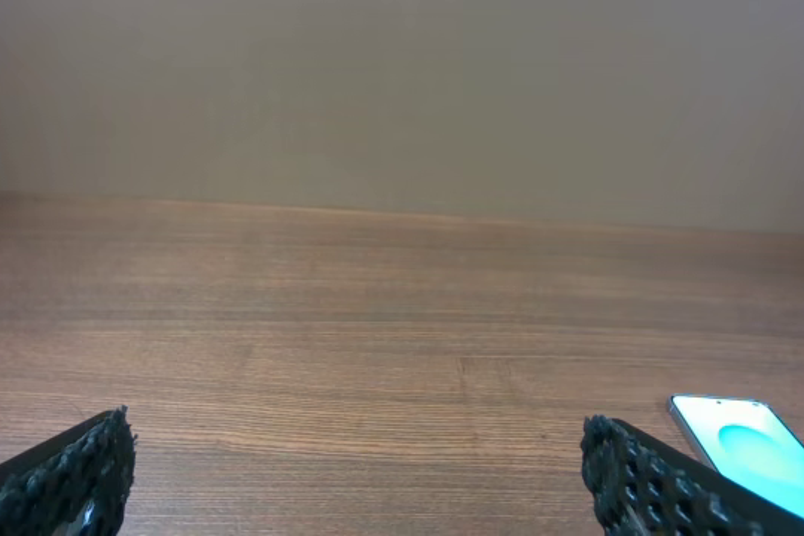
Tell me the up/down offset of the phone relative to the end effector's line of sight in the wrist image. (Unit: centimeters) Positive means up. -16.9
